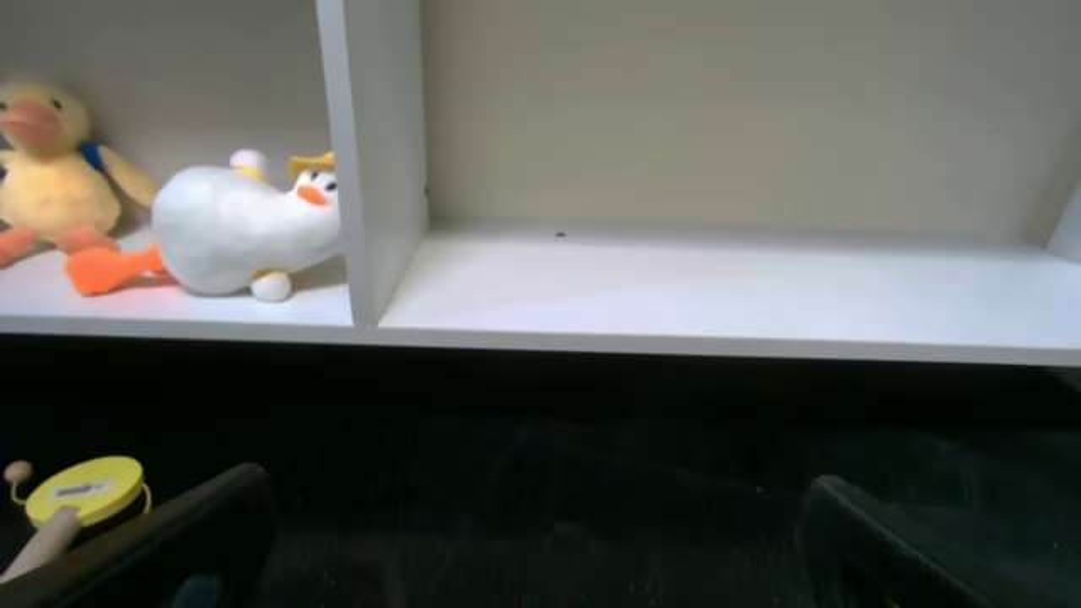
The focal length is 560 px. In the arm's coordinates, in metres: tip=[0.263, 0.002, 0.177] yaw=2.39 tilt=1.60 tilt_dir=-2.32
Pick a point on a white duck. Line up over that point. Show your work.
White duck: pixel (237, 228)
Going straight down, the gripper lands: below the image
Error right in the image: about -0.180 m
Error up in the image: about 0.229 m
Image right, in the arm's axes = (cos(yaw), sin(yaw)) = (cos(2.39), sin(2.39)) = (-0.731, 0.683)
Image up, in the arm's axes = (-sin(yaw), cos(yaw)) = (-0.683, -0.731)
Move = error right * image right + error up * image up = -0.180 * (-0.731, 0.683) + 0.229 * (-0.683, -0.731) = (-0.025, -0.290) m
New position = tip + move = (0.263, 0.002) + (-0.025, -0.290) = (0.238, -0.288) m
Distance to move = sqrt((-0.025)^2 + (-0.290)^2) = 0.291 m
Lined up already (within 0.02 m)? 0.291 >= 0.02, so no
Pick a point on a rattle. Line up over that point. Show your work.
Rattle: pixel (76, 495)
Going straight down, the gripper lands: below the image
Error right in the image: about -0.251 m
Error up in the image: about 0.139 m
Image right, in the arm's axes = (cos(yaw), sin(yaw)) = (cos(2.39), sin(2.39)) = (-0.731, 0.683)
Image up, in the arm's axes = (-sin(yaw), cos(yaw)) = (-0.683, -0.731)
Move = error right * image right + error up * image up = -0.251 * (-0.731, 0.683) + 0.139 * (-0.683, -0.731) = (0.089, -0.273) m
New position = tip + move = (0.263, 0.002) + (0.089, -0.273) = (0.352, -0.271) m
Distance to move = sqrt(0.089^2 + (-0.273)^2) = 0.287 m
Lined up already (within 0.02 m)? 0.287 >= 0.02, so no
